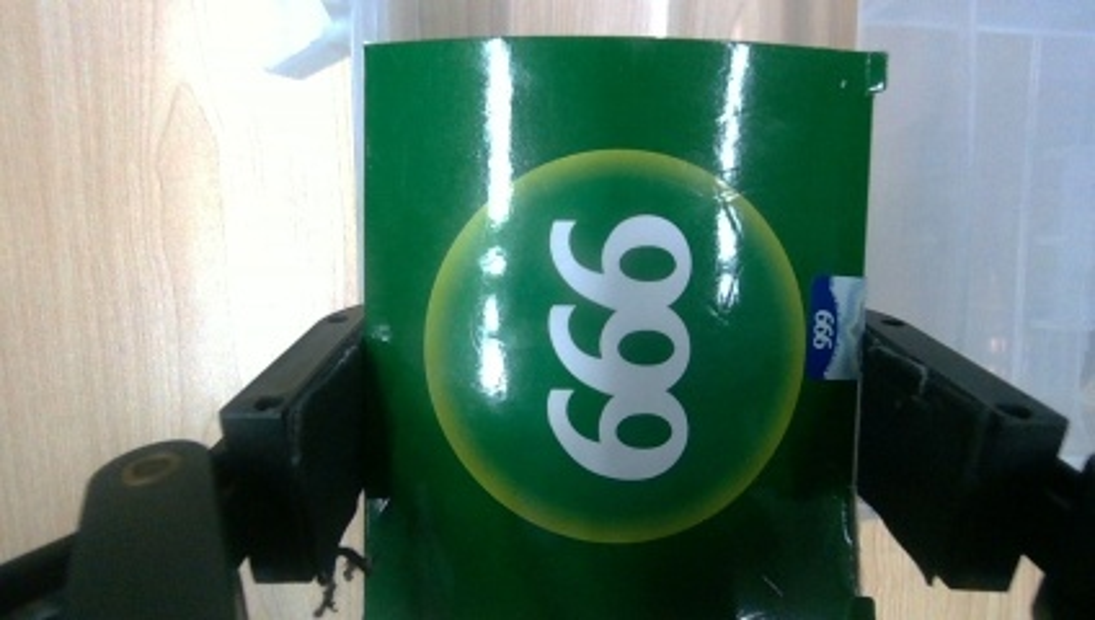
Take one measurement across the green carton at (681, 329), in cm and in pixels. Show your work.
True size ~ 7.1 cm
Endpoints: (368, 329), (861, 329)
Size in pixels = 861 - 368 = 493 px
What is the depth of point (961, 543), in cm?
7.1
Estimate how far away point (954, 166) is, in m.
0.25
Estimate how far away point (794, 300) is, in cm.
7.4
